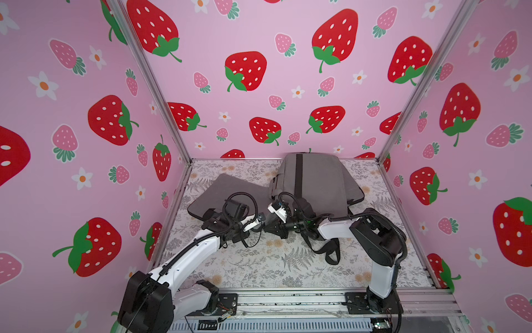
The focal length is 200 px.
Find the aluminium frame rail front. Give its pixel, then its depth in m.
(322, 310), 0.744 m
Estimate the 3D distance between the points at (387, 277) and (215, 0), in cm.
104.4
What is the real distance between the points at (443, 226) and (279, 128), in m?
0.857
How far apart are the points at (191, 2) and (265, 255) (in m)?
0.992
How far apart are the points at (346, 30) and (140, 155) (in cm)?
95.1
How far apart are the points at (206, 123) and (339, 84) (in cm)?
69.5
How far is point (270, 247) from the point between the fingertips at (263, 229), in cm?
10.4
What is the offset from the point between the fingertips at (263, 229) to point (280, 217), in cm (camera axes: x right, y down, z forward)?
7.2, -6.0, -5.5
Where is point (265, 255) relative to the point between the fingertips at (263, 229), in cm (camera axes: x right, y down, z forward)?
0.7, 12.0, 1.9
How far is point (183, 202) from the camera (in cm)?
104.7
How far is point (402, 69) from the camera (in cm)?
88.0
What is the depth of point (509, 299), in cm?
58.6
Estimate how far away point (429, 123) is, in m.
0.904
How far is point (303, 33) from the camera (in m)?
0.775
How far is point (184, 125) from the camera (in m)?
1.078
